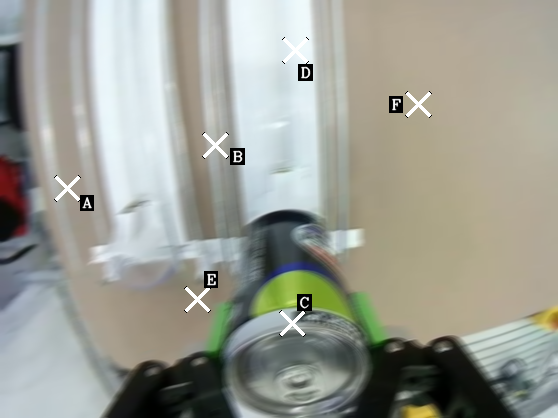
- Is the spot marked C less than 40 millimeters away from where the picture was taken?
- nope
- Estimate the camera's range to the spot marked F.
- Its depth is about 234 millimeters.
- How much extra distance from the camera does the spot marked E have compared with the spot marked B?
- It's 59 millimeters farther away.
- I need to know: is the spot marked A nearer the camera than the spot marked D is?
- nope
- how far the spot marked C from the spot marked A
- About 262 millimeters, straight-line.
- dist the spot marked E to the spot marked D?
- Just about 239 millimeters.
